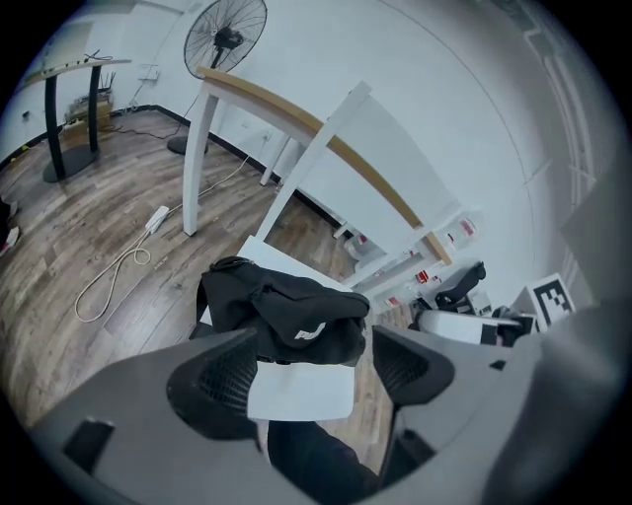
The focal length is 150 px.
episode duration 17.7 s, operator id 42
Work out how far the surface at [364, 277] is from the surface at [358, 280]. Report lengths in mm. No need to be exact. Format: JSON
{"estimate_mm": 25}

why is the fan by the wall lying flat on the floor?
It isn't lying flat; the fan is upright on a stand.

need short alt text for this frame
Wrist-camera view of a gripper over a black bag with a white logo, with a table, a fan and wood-look flooring around it.

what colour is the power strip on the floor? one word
White

What distance separates the surface at [376, 307] from the white seat seen at [301, 390]? Report lengths in mm. No need to be exact. Format: JSON
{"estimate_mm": 1213}

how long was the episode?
The episode lasted 17.7 s.

